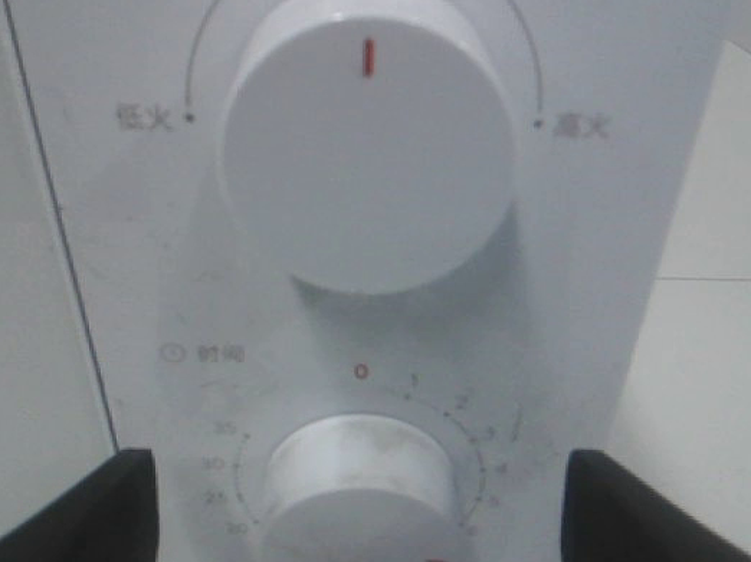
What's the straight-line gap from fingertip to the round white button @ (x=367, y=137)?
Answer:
Approximately 2.4 inches.
